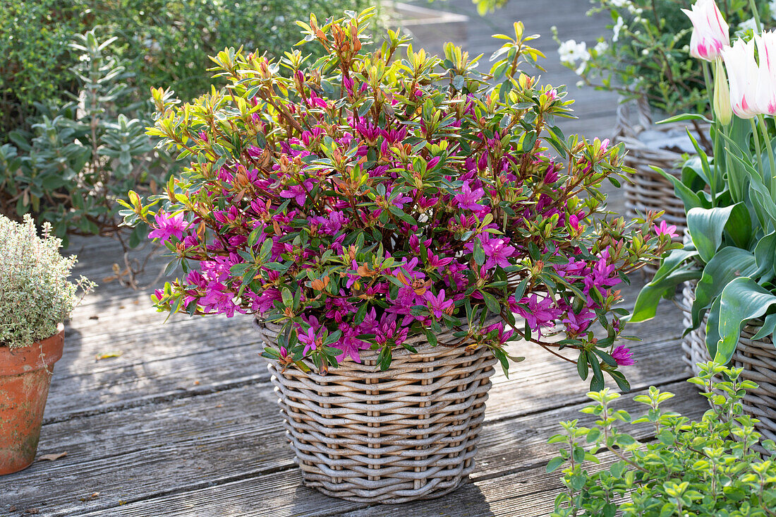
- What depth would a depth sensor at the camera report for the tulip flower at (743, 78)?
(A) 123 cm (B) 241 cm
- A
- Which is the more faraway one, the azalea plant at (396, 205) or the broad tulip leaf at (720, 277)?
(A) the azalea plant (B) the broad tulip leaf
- B
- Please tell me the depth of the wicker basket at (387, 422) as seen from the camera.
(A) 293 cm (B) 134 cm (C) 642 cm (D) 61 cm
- B
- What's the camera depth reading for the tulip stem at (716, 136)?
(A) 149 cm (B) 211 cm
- A
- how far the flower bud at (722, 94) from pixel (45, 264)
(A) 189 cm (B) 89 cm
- B
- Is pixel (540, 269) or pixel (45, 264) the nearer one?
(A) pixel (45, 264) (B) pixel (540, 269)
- B
